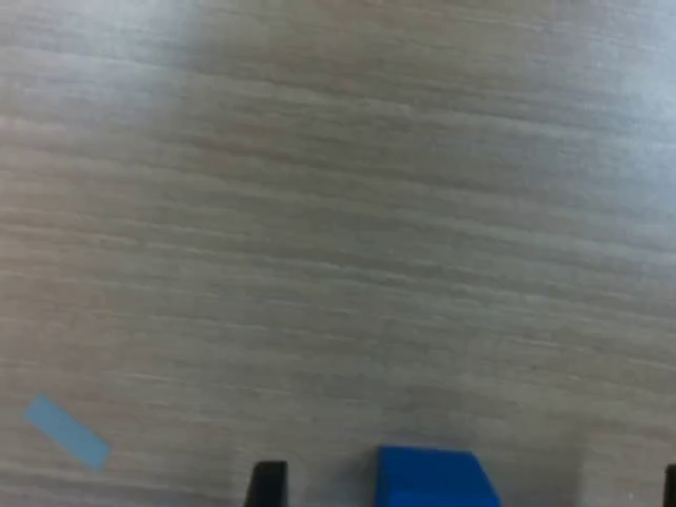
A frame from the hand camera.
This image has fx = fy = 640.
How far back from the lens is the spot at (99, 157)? 15.8 cm
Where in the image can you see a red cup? red cup not found
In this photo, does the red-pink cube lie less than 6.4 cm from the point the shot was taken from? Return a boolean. red-pink cube not visible
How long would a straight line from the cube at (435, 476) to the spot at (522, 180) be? 7.5 cm
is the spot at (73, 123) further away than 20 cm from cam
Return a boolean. false
